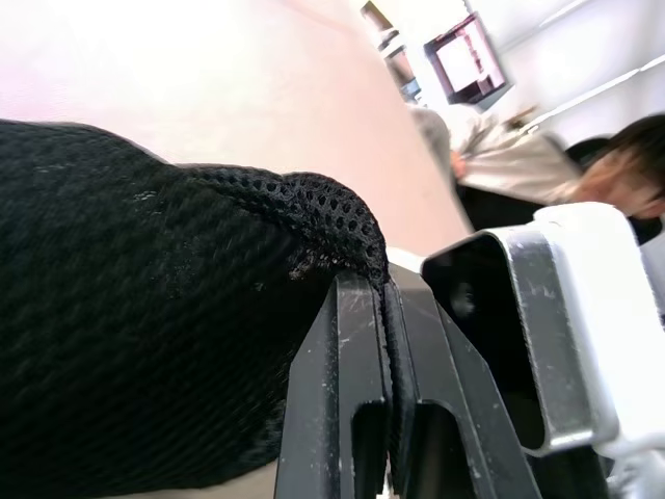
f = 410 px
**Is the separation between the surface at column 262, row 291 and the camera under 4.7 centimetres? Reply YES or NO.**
NO.

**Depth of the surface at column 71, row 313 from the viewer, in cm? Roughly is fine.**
Roughly 7 centimetres.

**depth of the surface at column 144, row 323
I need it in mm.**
Its depth is about 74 millimetres.

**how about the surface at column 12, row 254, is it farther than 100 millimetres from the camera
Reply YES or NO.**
NO.

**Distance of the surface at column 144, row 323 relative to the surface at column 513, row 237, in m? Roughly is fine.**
It comes to 0.08 metres.

